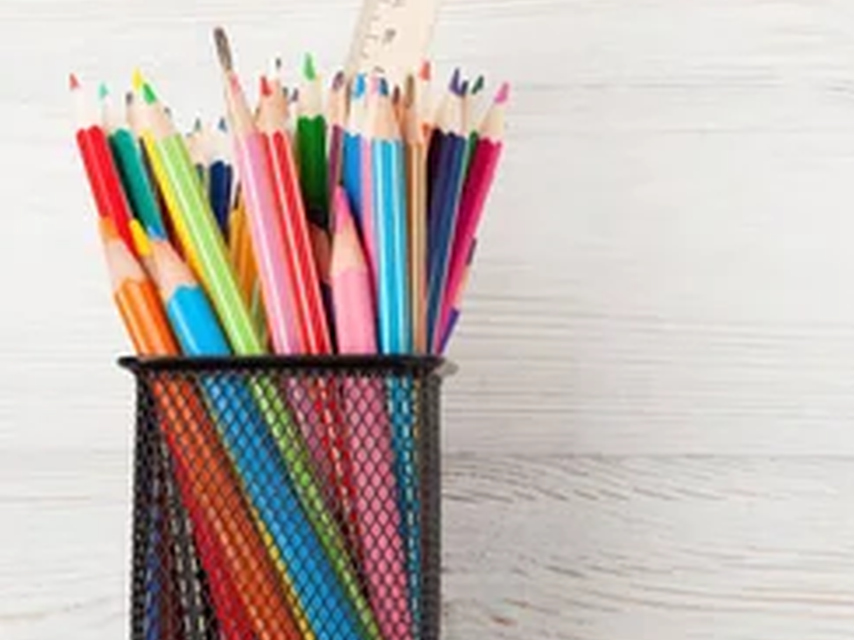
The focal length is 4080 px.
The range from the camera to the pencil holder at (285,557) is 102.2 centimetres.
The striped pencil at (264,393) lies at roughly 102.4 centimetres from the camera.
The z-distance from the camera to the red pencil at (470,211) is 104.0 centimetres.
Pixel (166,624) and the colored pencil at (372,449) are 6.9 centimetres apart.
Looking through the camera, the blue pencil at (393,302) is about 102.8 centimetres away.
